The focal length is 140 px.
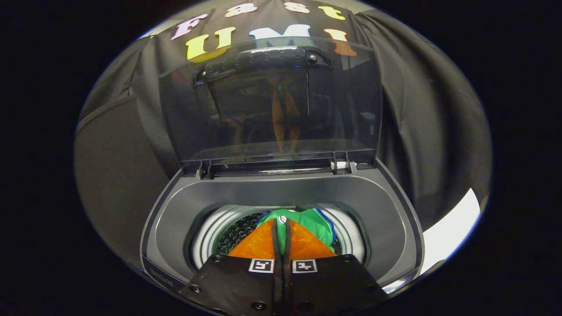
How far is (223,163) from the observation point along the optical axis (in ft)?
0.794

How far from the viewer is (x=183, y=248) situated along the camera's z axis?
149 millimetres

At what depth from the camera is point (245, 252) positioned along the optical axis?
0.264 ft

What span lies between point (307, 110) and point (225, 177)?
0.600ft

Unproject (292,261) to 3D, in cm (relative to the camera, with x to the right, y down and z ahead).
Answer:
(0.5, 6.6, 6.6)

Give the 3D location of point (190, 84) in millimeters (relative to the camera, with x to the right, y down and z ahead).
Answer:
(-144, -142, 152)

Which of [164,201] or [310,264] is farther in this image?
[164,201]

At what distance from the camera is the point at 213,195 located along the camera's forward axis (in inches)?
9.31

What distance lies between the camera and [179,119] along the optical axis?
18.7 centimetres

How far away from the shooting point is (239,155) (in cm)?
23.6

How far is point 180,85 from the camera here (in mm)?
150

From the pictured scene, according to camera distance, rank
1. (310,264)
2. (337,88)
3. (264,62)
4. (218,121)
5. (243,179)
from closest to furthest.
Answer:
(310,264) → (264,62) → (337,88) → (218,121) → (243,179)

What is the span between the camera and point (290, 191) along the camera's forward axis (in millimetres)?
232

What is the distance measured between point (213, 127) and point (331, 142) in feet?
0.621

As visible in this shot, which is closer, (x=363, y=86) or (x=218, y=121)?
(x=363, y=86)

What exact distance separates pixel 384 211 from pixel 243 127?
0.810ft

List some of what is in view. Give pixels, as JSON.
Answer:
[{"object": "drum", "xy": [232, 235]}, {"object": "green garment", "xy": [314, 222]}]

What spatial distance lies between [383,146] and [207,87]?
0.920 m
